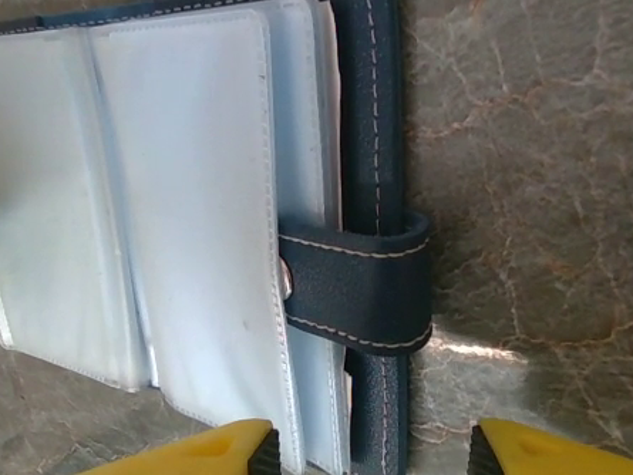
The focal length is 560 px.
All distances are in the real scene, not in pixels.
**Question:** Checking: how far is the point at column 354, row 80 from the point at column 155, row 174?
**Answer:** Taking depth into account, the point at column 354, row 80 and the point at column 155, row 174 are 5.4 cm apart.

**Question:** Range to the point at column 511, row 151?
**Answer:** The distance between the lens and the point at column 511, row 151 is 8.6 cm.

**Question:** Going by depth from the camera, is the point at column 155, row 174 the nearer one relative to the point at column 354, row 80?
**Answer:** Nope

